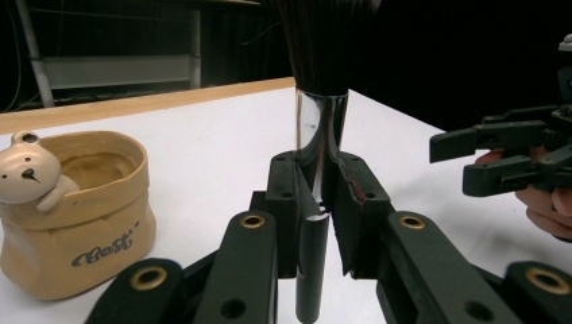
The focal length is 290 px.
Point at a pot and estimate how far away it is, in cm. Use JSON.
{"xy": [81, 216], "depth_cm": 15.4}
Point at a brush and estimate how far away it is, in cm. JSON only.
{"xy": [317, 127], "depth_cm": 8.6}
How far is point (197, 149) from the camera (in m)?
0.343
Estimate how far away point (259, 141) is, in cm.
38.3
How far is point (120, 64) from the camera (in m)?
1.505
